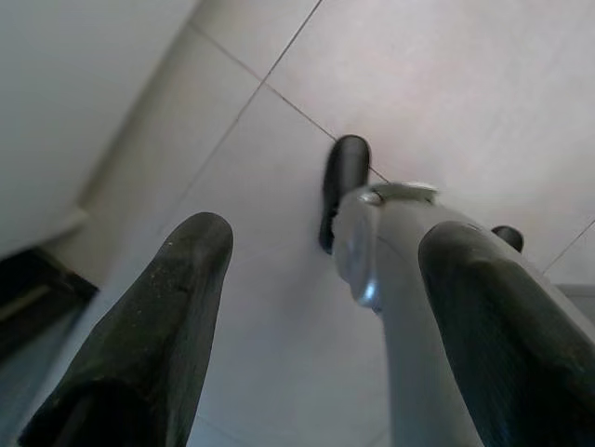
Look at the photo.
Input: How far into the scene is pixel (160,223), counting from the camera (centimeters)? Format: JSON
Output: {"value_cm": 64.3}
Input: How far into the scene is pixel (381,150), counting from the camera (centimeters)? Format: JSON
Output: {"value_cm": 60.3}
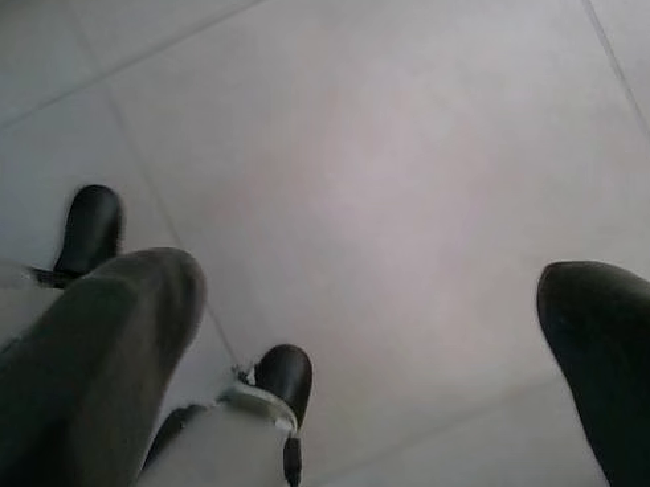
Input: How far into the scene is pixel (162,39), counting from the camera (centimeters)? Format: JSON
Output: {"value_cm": 65.0}
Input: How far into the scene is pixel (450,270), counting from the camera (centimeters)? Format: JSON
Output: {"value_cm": 65.6}
